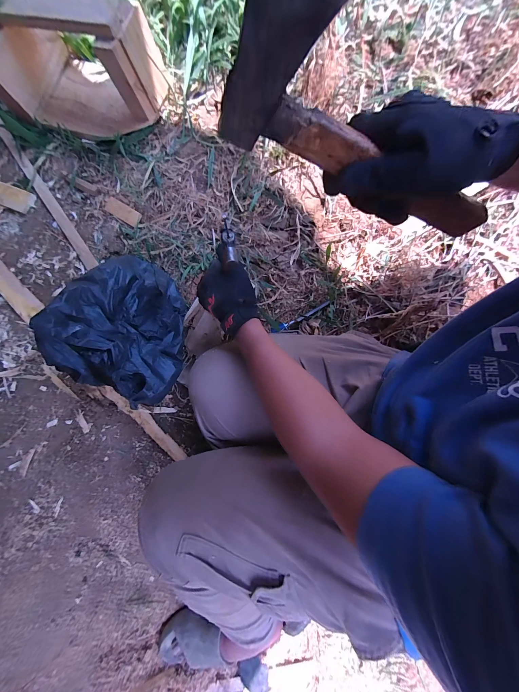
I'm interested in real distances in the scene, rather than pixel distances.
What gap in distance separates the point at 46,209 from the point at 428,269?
2.945 feet

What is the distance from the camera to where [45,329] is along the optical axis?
39.0cm

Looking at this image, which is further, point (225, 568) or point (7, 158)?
point (7, 158)

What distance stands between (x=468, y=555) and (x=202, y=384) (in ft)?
1.229

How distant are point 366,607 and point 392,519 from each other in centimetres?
17.1

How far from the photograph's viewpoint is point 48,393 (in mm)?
556

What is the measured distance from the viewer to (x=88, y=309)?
437 millimetres

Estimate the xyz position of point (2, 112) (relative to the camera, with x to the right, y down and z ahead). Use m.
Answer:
(-0.579, -0.526, 0.569)

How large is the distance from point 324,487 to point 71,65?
3.585ft

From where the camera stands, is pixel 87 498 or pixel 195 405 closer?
pixel 195 405

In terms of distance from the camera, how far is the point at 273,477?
36.4cm

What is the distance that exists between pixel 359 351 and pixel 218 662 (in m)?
0.770

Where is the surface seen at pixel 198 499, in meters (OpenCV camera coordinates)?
(-0.086, 0.216, 0.355)

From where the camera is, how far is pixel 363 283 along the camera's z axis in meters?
0.551

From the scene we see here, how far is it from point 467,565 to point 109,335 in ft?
1.728

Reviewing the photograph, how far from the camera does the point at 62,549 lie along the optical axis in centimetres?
54.1

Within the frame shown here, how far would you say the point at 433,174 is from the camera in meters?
0.238

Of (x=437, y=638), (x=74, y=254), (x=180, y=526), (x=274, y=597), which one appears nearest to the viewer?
(x=437, y=638)

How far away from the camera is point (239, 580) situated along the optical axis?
0.314 m

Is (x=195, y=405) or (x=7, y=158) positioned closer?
(x=195, y=405)

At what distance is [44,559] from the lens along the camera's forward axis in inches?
20.94

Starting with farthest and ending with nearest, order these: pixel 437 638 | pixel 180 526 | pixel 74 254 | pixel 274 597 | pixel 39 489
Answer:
pixel 74 254, pixel 39 489, pixel 180 526, pixel 274 597, pixel 437 638

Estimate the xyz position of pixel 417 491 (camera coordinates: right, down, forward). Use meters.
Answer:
(0.124, 0.114, 0.198)
